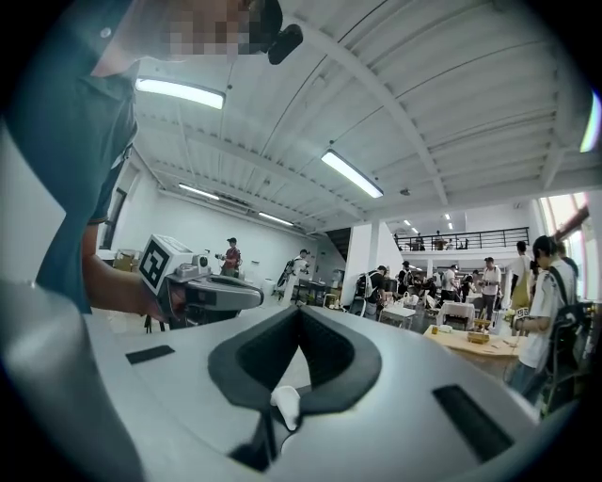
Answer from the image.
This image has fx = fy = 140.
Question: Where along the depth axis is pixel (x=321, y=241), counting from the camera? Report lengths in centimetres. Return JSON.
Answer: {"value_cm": 500.0}

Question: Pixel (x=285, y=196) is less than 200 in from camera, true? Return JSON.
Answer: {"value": true}

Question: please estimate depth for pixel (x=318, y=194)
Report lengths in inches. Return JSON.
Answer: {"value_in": 107.8}

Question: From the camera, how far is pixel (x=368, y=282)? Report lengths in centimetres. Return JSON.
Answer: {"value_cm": 220.8}

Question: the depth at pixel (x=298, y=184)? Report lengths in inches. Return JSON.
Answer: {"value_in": 99.2}

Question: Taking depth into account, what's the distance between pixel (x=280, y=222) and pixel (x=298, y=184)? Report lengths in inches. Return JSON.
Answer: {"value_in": 88.1}

